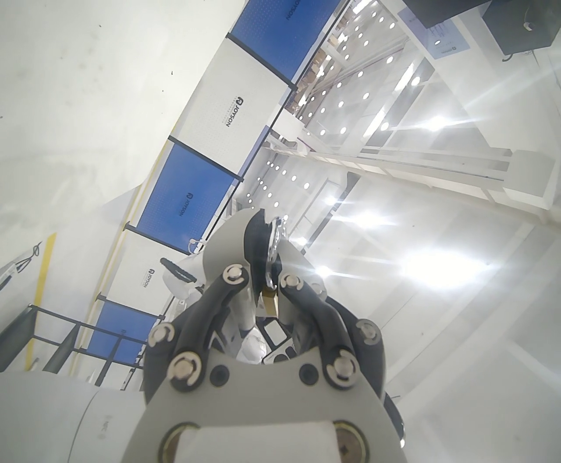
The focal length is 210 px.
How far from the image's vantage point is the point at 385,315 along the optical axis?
5.070m

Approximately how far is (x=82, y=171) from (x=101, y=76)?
14.6cm

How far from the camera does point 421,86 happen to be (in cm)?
440.6

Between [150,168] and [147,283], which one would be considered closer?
[150,168]

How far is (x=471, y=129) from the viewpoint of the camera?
3646mm

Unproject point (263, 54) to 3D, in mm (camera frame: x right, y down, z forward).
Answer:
(-114, -2249, 2566)

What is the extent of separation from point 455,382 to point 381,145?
5.546 m

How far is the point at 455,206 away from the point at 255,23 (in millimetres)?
5017

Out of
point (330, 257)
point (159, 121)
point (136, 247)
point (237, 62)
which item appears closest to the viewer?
point (159, 121)

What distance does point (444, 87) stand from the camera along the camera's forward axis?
3841 millimetres

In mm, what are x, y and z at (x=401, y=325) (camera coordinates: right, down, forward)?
(3141, 2248, 4965)

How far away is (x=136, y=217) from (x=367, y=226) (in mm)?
5233

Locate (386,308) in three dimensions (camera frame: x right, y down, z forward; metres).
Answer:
(2.807, 1.872, 5.056)

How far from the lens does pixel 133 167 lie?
50.0 cm

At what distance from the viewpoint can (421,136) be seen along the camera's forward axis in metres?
4.503

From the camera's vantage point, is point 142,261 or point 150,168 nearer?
point 150,168

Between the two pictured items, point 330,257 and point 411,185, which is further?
point 330,257

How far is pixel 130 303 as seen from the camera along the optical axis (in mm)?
3814

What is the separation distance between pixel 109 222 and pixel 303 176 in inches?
241.76

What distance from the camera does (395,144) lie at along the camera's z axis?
503.5 cm

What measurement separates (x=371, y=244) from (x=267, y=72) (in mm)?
4500

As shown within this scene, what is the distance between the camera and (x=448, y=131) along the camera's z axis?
13.249 feet

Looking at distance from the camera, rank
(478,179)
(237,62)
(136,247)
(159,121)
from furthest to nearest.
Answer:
(478,179)
(136,247)
(237,62)
(159,121)
